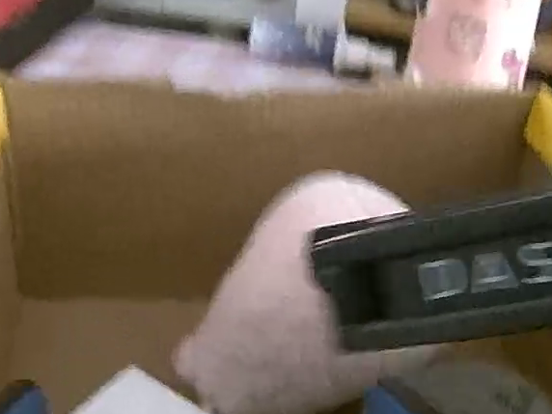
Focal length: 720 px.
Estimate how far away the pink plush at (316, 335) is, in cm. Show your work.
Real span ≈ 7.0 cm
Endpoints: (257, 223), (350, 400)
Span in pixels = sqrt((350 - 257)^2 + (400 - 223)^2) = 200 px
Distance = focal length * real span / span in pixels = 720 * 7.0 / 200 = 25.2 cm
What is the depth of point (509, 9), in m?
0.420
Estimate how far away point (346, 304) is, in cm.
13.9
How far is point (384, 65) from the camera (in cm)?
55.1
